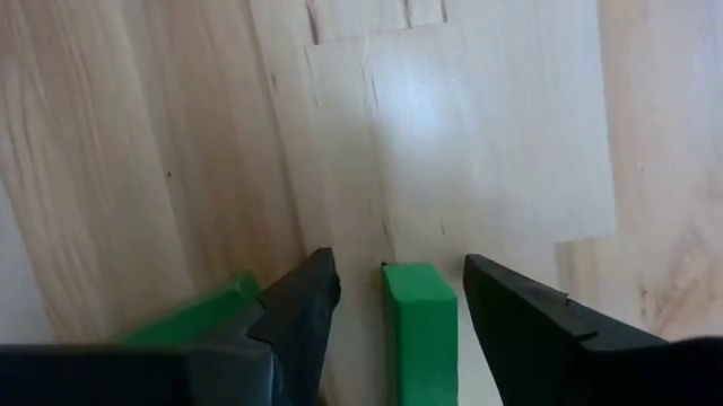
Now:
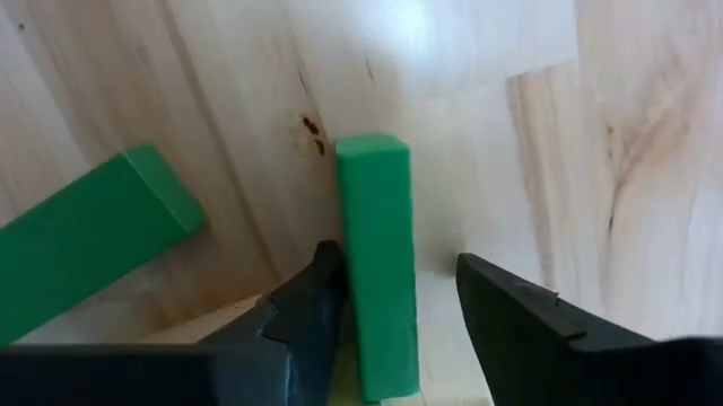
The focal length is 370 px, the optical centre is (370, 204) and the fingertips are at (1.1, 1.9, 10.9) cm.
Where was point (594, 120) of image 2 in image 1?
[630, 280]
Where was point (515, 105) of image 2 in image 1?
[563, 264]
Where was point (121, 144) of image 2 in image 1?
[226, 273]
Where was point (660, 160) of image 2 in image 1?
[688, 322]
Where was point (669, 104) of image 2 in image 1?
[695, 274]
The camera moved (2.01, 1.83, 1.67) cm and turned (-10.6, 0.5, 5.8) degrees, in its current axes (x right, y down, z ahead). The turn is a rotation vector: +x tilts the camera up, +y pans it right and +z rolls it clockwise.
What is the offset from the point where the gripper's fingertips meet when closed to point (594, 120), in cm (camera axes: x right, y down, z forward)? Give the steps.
In image 1: (630, 280)
Lens distortion: small
Without the rotation = (630, 280) rotated by (10.6, -0.5, -5.8) degrees = (624, 185)
Parallax in y = 185 - 120 = 65 px
Pixels from centre = 185 - 204 = -19 px
Depth = (focal length · move down - pixels from centre · move ahead) / parallax = (370 · 1.83 - (-19) · 1.67) / 65 = (677.1 - (-31.73)) / 65 = 708.83 / 65 = 10.9 cm
Right of the camera = (x - centre x) · depth / focal length = (594 - 370) · 10.9 / 370 = 6.6 cm
Down from the camera = (y - centre y) · depth / focal length = (120 - 204) · 10.9 / 370 = -2.5 cm
From the fingertips = (right, down, depth) - fingertips = (6.6, -2.5, 10.9) - (1.1, 1.9, 10.9) = (5.5, -4.4, 0.0) cm
Between the fingers? no
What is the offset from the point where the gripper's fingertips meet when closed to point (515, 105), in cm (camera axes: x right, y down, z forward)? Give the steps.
In image 1: (563, 264)
Lens distortion: small
Without the rotation = (563, 264) rotated by (10.6, -0.5, -5.8) degrees = (559, 176)
Parallax in y = 176 - 105 = 71 px
Pixels from centre = 176 - 204 = -28 px
Depth = (focal length · move down - pixels from centre · move ahead) / parallax = (370 · 1.83 - (-28) · 1.67) / 71 = (677.1 - (-46.76)) / 71 = 723.86 / 71 = 10.2 cm
Right of the camera = (x - centre x) · depth / focal length = (515 - 370) · 10.2 / 370 = 4.0 cm
Down from the camera = (y - centre y) · depth / focal length = (105 - 204) · 10.2 / 370 = -2.7 cm
From the fingertips = (right, down, depth) - fingertips = (4.0, -2.7, 10.2) - (1.1, 1.9, 10.9) = (2.9, -4.6, -0.7) cm
Between the fingers? no
